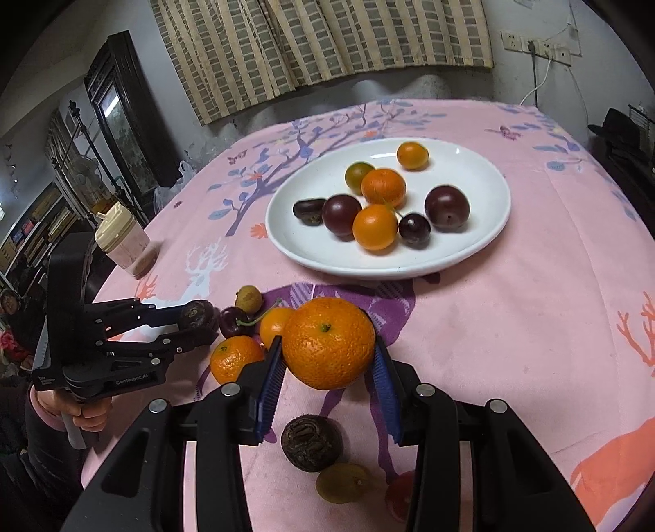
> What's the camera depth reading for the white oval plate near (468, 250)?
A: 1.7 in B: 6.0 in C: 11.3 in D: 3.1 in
B
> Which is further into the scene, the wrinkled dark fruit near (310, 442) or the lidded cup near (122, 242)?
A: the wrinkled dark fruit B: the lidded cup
B
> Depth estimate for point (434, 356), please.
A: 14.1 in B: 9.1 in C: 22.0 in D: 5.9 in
D
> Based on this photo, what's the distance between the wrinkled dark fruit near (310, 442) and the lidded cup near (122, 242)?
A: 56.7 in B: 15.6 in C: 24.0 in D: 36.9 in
B
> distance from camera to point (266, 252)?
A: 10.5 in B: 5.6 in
A
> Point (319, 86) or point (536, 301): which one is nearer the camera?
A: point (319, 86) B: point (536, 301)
B
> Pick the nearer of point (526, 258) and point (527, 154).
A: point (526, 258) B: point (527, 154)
A
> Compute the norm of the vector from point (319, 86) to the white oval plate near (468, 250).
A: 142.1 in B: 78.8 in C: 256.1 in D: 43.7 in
D
